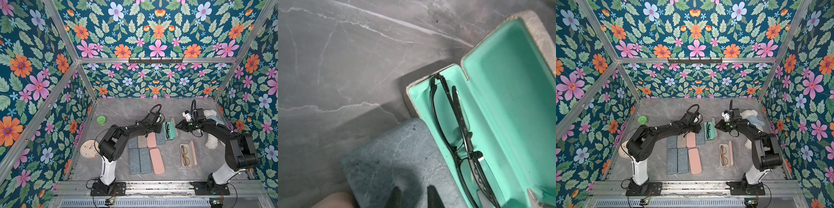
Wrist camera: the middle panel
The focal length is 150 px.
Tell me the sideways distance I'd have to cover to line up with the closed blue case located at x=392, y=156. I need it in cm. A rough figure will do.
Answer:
Should be 2 cm to the left.
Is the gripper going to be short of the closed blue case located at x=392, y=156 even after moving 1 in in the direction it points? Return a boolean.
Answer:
false
